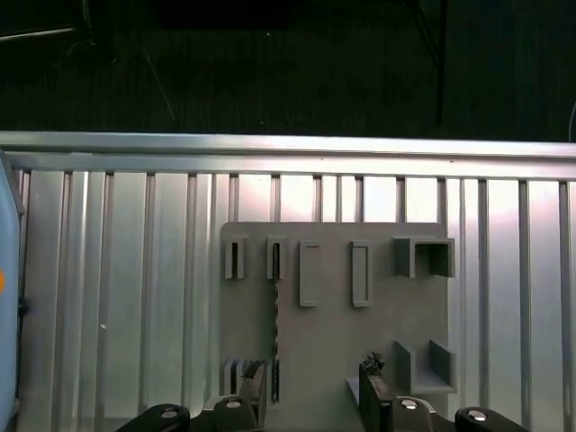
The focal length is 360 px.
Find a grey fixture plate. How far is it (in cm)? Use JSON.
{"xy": [343, 310], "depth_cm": 32.6}
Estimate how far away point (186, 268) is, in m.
0.333
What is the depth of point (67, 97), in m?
1.144
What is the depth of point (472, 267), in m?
0.336
